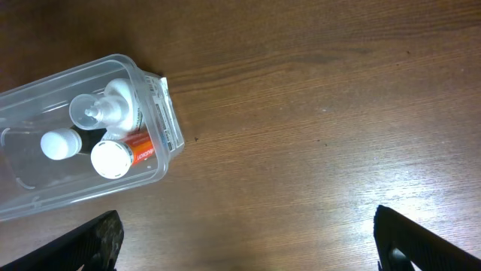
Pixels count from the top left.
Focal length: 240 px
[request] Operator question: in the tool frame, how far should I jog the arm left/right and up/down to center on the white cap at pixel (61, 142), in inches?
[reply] left: 6.9 and down: 1.4
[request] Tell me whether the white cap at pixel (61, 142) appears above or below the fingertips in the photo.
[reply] above
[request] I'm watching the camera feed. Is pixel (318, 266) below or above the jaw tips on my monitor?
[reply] below
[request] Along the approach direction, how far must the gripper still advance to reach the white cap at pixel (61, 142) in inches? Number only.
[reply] 5.6
